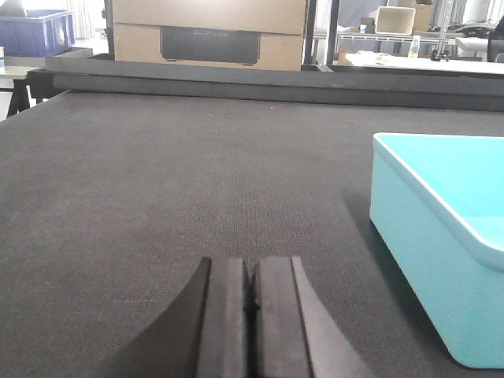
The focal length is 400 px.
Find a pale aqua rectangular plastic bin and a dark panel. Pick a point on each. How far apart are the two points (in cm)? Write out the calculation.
Pale aqua rectangular plastic bin: pixel (442, 251), depth ≈ 29.5 cm
Dark panel: pixel (209, 31), depth ≈ 96.7 cm
Gap across the image ≈ 44.9 cm
Depth gap = 96.7 - 29.5 = 67.2 cm
Straight-line distance = √(gap across the image² + depth gap²) = √(44.9² + 67.2²) = 80.8 cm
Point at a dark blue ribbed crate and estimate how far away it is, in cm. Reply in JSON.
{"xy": [40, 31], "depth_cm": 152.1}
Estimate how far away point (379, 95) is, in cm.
101.6
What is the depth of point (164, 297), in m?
0.33
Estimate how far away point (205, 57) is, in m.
0.99
